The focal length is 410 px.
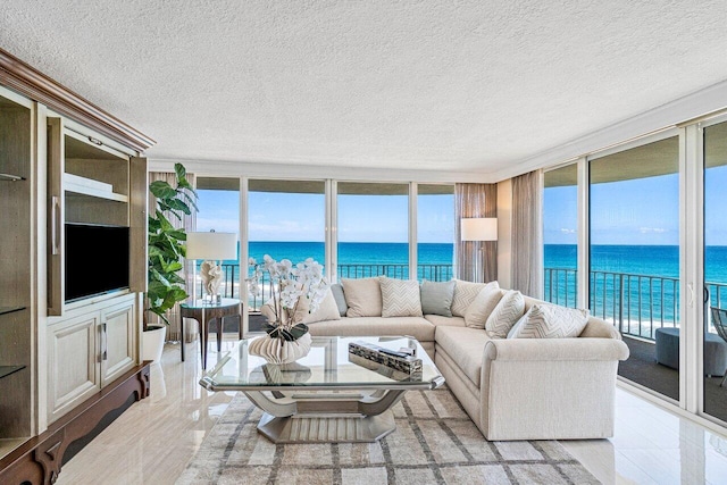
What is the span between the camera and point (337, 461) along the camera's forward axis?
2.39 m

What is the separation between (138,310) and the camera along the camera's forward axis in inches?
137

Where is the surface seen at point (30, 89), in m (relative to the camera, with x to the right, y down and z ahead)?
(-1.76, -0.81, 2.19)

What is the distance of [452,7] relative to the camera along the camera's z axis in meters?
1.76

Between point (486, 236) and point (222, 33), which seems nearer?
point (222, 33)

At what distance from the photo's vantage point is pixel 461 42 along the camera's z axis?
81.7 inches

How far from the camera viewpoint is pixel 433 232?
239 inches

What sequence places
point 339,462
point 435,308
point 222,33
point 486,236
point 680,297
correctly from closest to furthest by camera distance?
point 222,33 → point 339,462 → point 680,297 → point 435,308 → point 486,236

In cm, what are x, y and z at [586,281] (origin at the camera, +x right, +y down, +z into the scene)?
(231, 40, 429)

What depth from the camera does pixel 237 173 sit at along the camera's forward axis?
542cm

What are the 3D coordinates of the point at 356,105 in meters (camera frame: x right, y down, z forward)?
(-0.05, -1.02, 3.07)

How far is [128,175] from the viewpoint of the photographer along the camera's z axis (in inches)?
134

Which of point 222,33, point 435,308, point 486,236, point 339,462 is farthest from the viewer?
point 486,236

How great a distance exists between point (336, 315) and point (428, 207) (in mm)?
2460

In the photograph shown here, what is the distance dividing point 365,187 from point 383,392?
3493 millimetres

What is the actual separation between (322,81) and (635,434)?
3.09 metres

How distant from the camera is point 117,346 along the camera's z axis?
3.20 meters

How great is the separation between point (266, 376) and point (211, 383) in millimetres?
314

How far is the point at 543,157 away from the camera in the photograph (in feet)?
15.6

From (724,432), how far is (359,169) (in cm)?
445

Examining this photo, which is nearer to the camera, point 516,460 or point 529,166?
point 516,460

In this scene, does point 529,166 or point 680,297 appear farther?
point 529,166

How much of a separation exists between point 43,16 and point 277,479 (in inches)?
98.5
